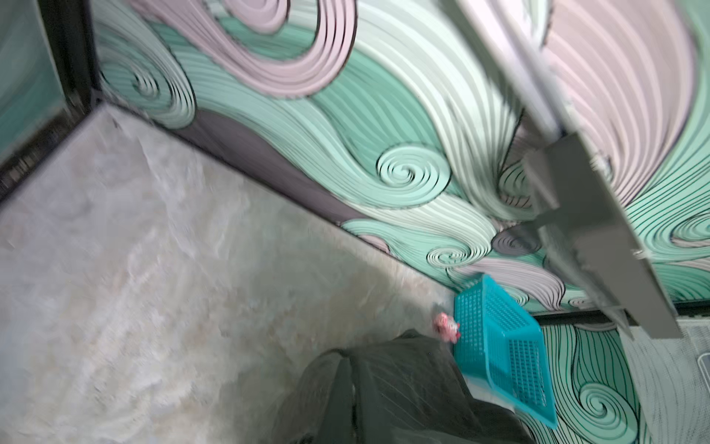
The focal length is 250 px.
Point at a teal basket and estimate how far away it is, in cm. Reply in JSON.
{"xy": [503, 346], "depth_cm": 81.1}
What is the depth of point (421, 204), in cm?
48.8
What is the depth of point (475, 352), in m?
0.59
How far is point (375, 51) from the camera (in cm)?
28.1
